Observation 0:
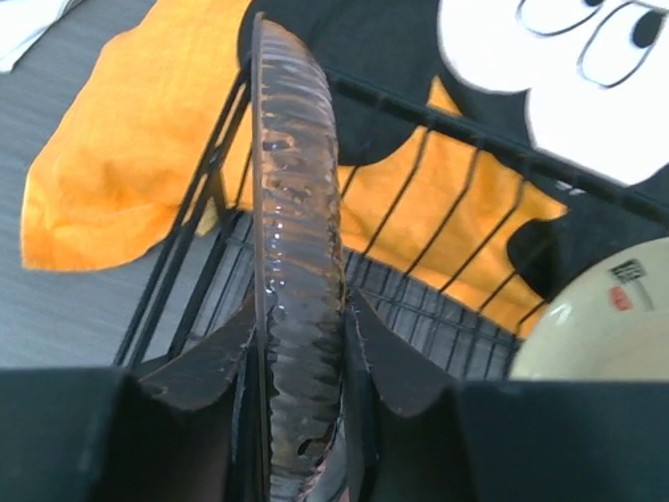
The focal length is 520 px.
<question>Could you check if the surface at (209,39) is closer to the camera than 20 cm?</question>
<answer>No</answer>
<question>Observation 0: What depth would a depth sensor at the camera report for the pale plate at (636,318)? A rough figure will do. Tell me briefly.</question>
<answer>Approximately 23 cm.</answer>
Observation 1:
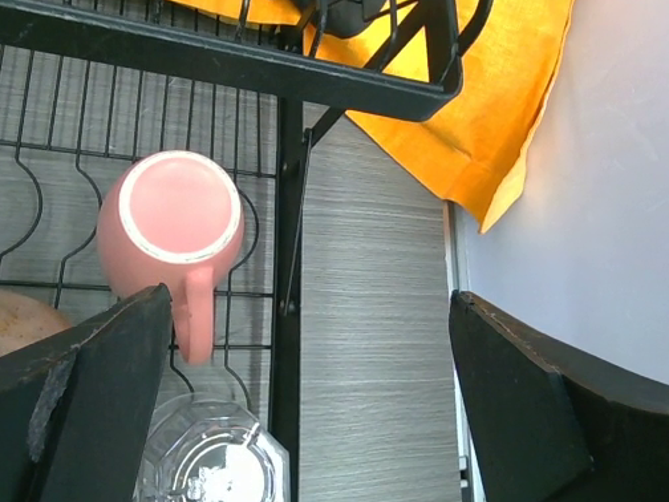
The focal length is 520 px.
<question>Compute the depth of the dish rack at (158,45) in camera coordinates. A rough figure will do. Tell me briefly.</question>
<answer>Estimated at 13 cm.</answer>
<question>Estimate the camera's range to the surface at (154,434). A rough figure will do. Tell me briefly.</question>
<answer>Around 25 cm.</answer>
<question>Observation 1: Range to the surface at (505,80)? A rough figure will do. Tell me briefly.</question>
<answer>Depth: 39 cm.</answer>
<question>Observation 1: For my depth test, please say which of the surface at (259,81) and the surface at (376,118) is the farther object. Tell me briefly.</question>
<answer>Farther: the surface at (376,118)</answer>
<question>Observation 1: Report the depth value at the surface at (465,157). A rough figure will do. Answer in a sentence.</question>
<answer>It's 44 cm away.</answer>
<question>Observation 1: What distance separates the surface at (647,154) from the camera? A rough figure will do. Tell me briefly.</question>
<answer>Roughly 35 cm.</answer>
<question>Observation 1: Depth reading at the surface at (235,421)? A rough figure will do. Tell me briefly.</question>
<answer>26 cm, roughly.</answer>
